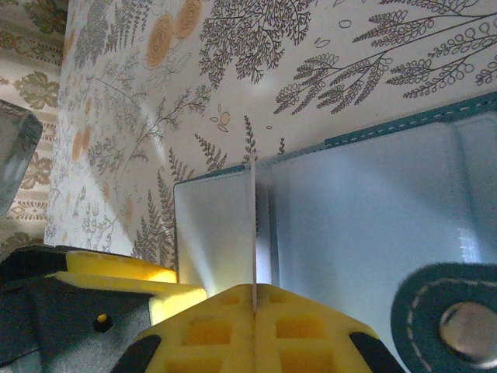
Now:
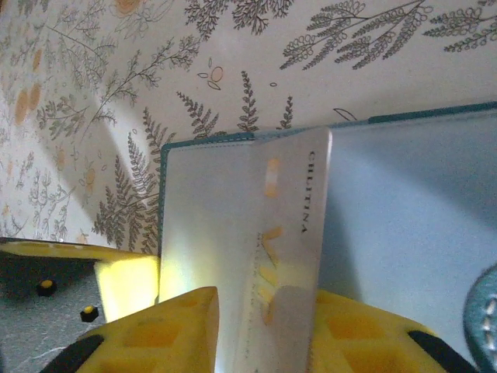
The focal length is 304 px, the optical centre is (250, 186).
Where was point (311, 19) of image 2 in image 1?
[297, 69]
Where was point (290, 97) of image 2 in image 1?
[282, 138]
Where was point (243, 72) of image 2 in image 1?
[245, 117]
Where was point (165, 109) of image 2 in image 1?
[186, 149]
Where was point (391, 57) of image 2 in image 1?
[361, 103]
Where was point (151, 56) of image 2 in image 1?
[174, 102]
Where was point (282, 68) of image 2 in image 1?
[275, 113]
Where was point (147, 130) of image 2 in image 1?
[171, 167]
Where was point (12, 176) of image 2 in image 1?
[70, 206]
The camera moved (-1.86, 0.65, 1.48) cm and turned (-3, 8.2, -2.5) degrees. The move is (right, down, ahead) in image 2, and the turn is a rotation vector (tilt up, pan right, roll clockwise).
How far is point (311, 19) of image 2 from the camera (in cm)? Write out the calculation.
In image 1: (297, 69)
Lens distortion: small
Without the rotation = (297, 69) rotated by (3, -8.2, 2.5) degrees = (259, 53)
Disparity in x = 259 - 311 = -52 px
Pixels from centre = 259 - 250 = 9 px
Depth = (focal length * move right - pixels from centre * move ahead) / disparity = (304 * (-1.86) - 9 * 1.48) / (-52) = (-565.44 - 13.32) / (-52) = -578.76 / (-52) = 11.1 cm
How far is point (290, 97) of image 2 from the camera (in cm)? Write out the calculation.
In image 1: (282, 138)
Lens distortion: small
Without the rotation = (282, 138) rotated by (3, -8.2, 2.5) degrees = (241, 122)
Disparity in x = 241 - 290 = -49 px
Pixels from centre = 241 - 250 = -9 px
Depth = (focal length * move right - pixels from centre * move ahead) / disparity = (304 * (-1.86) - (-9) * 1.48) / (-49) = (-565.44 - (-13.32)) / (-49) = -552.12 / (-49) = 11.3 cm
